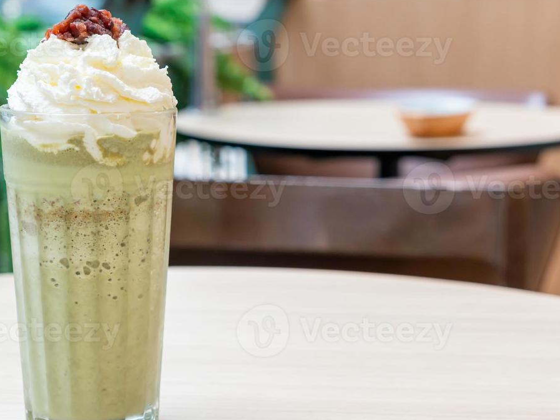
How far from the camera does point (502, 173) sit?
2406mm

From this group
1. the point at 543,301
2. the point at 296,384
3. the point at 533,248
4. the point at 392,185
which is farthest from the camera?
the point at 533,248

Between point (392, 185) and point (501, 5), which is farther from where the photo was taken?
point (501, 5)

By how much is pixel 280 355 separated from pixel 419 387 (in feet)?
0.40

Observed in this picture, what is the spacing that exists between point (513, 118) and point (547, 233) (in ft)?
2.44

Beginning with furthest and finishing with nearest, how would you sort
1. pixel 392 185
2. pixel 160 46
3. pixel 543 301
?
pixel 160 46
pixel 392 185
pixel 543 301

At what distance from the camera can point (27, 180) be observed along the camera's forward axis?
23.4 inches

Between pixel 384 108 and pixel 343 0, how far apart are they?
1.01 metres

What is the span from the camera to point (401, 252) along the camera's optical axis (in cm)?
144

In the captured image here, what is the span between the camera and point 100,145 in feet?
1.88

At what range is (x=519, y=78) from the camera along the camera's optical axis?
369 cm

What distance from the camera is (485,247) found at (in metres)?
1.43

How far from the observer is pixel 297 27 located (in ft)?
12.1

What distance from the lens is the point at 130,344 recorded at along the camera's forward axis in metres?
0.61

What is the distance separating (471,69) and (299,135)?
180cm

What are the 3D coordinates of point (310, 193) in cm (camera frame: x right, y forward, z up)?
(4, 141, 2)

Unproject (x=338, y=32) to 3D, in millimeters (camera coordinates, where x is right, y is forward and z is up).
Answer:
(224, 3685, 678)

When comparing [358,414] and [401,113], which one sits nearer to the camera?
[358,414]

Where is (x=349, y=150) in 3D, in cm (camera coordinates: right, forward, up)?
(14, 194, 12)

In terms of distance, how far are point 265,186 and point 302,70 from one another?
2.39 meters

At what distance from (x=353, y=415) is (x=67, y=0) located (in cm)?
203

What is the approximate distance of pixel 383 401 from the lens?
672 mm

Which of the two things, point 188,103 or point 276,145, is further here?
point 188,103
